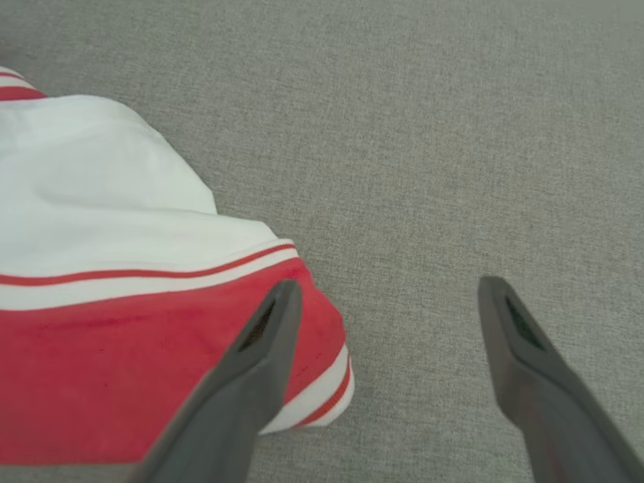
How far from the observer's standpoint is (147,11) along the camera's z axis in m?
0.283

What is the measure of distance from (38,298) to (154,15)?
0.192 meters

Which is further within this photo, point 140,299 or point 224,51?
point 224,51

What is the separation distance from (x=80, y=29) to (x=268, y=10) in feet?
0.356

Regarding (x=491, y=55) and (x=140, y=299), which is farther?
(x=491, y=55)

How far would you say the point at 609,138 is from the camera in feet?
0.838

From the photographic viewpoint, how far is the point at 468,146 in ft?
0.803

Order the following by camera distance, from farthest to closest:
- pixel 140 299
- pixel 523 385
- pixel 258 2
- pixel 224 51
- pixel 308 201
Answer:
pixel 258 2, pixel 224 51, pixel 308 201, pixel 140 299, pixel 523 385

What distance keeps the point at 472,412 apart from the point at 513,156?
0.143 m

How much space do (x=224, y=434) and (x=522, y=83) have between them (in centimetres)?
27.8

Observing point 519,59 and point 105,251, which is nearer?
point 105,251

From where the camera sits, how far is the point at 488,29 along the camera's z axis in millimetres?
298

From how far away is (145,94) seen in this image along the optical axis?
0.819 ft

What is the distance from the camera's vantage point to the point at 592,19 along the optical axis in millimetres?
317

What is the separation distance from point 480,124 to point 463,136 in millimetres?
15

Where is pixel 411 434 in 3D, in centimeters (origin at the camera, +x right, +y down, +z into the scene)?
(3.8, 8.1, 18.0)

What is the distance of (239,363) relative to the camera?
8.3 cm

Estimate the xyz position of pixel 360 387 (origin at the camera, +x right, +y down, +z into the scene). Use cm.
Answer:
(1.7, 6.2, 18.7)

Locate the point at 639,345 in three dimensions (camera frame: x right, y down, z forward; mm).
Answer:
(155, 51, 199)

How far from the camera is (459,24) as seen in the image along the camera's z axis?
297 mm

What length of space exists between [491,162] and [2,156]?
0.750 ft

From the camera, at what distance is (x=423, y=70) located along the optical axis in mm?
271

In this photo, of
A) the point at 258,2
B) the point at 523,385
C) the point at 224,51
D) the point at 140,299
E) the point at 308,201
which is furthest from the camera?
the point at 258,2
